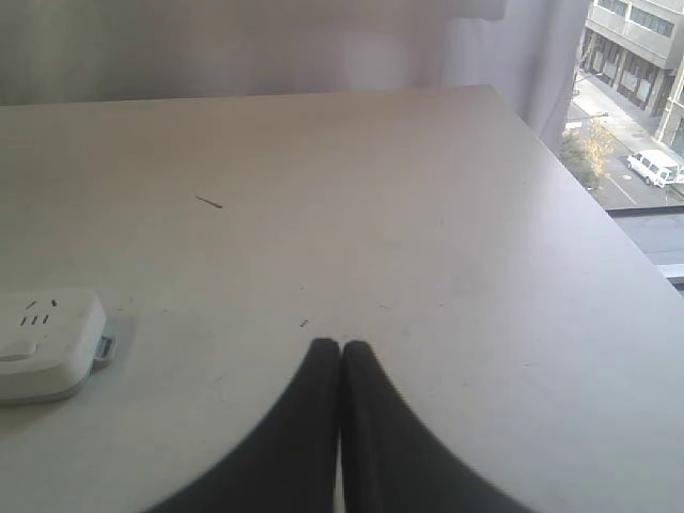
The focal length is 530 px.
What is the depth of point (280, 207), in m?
0.466
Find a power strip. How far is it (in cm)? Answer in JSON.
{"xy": [53, 342], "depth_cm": 30.1}
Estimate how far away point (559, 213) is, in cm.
43.7
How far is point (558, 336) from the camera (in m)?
0.328
